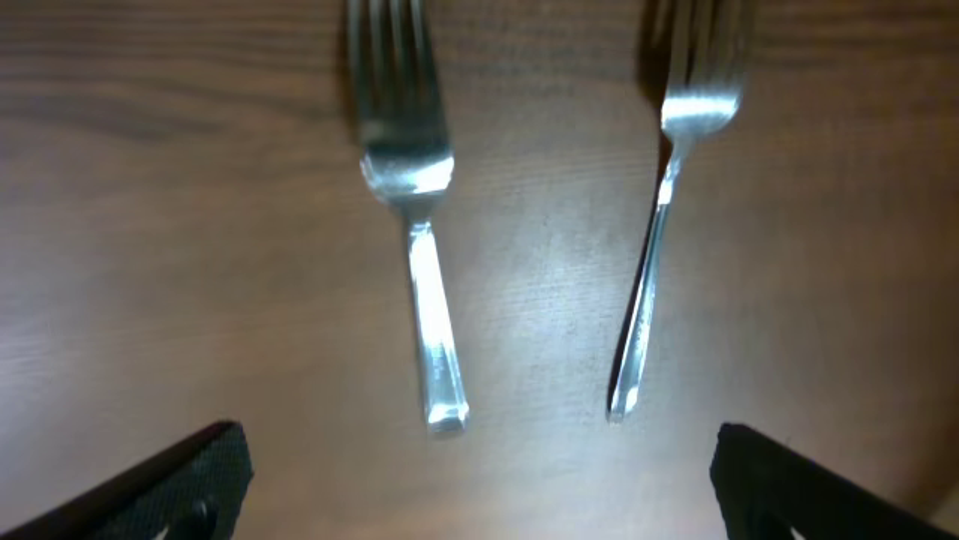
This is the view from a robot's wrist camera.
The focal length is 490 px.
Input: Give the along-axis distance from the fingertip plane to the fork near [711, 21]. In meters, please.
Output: I'd say 0.097m.
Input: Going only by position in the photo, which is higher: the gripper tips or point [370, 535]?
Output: The gripper tips are higher in the photo.
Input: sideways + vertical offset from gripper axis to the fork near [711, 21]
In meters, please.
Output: Move the gripper 0.073m to the right and 0.079m up.
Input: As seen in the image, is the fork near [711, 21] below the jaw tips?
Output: Nope.
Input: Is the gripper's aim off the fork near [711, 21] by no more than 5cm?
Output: nope
